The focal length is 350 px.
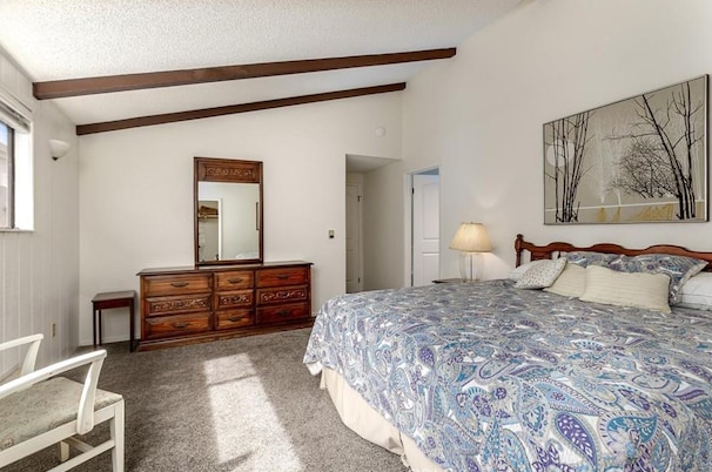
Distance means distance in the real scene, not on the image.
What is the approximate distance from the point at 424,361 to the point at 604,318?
3.33 feet

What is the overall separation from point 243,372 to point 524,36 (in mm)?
3907

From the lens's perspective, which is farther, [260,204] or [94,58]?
[260,204]

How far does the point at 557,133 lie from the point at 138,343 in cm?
448

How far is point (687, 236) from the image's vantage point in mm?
2271

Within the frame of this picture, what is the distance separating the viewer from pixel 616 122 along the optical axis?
2.61 metres

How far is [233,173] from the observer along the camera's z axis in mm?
4225

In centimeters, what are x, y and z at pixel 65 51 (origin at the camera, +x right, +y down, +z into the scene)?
(-176, -112, 210)

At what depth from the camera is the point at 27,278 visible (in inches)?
93.3

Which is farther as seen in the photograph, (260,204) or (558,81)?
(260,204)

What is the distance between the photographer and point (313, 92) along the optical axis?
170 inches

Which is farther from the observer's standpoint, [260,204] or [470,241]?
[260,204]

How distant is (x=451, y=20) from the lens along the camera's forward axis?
10.8 feet

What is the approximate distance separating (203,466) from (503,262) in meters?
3.09

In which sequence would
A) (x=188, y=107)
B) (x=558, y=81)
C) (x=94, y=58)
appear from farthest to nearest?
(x=188, y=107), (x=558, y=81), (x=94, y=58)

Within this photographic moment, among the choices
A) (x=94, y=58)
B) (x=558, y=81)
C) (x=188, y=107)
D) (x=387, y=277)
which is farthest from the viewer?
(x=387, y=277)

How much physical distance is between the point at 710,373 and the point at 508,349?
0.58m

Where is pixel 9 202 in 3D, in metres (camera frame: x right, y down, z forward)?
(-2.34, -0.23, 2.34)

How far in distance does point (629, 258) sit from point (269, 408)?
2.55 metres

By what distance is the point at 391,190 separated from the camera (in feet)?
18.2

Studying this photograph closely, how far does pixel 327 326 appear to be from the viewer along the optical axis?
247 cm

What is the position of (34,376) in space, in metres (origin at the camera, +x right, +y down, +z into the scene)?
(-1.15, 0.50, 1.24)

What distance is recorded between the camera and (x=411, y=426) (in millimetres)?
1482
